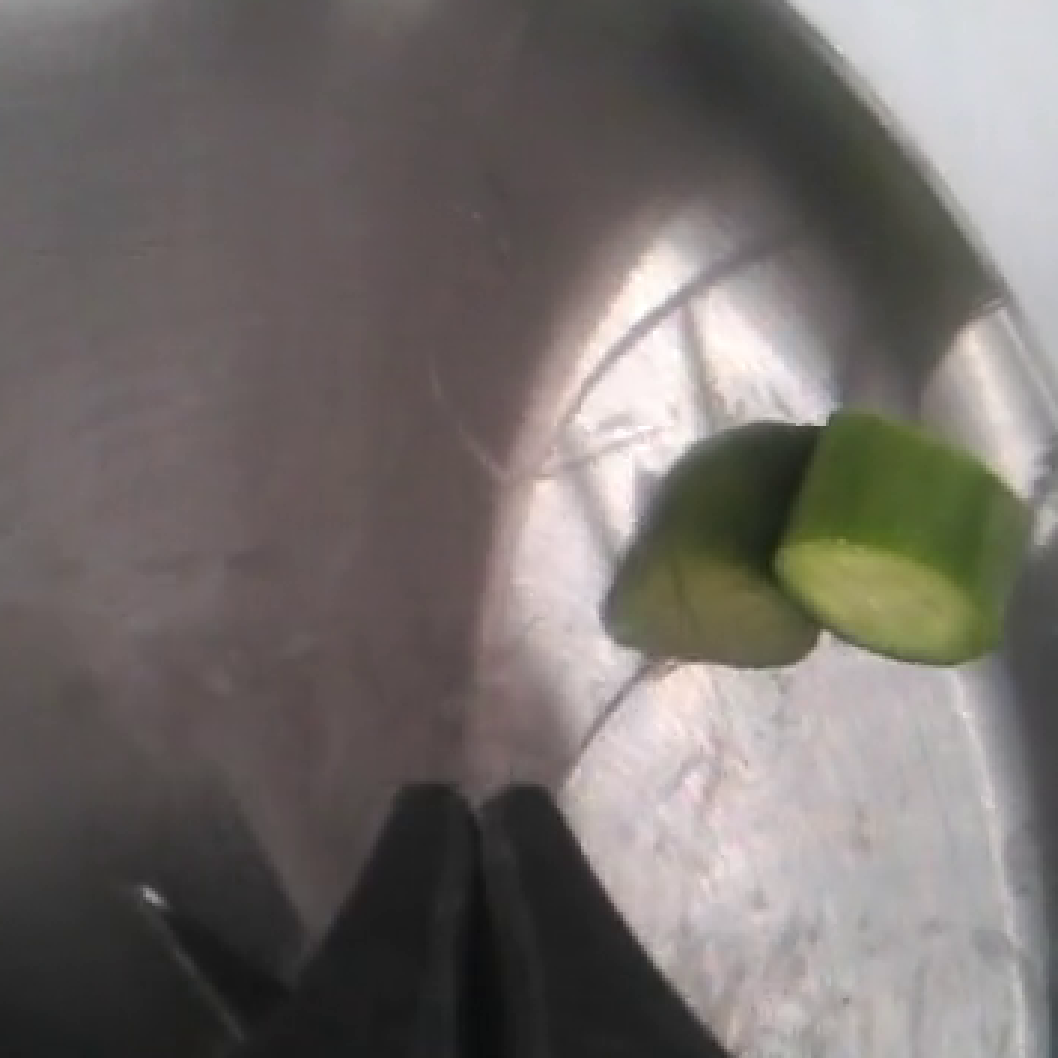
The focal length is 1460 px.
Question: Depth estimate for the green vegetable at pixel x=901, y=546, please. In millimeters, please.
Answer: I'd estimate 173 mm.

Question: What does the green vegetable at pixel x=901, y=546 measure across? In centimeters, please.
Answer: Probably around 2.7 cm.

